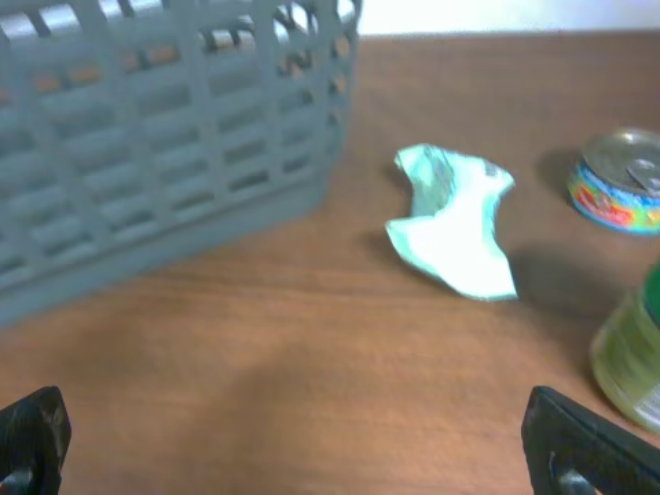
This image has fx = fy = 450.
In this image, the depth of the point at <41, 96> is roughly 17.7 centimeters.
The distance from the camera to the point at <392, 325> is 26.6 centimeters.
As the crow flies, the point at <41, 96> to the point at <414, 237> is 19.8 centimeters.
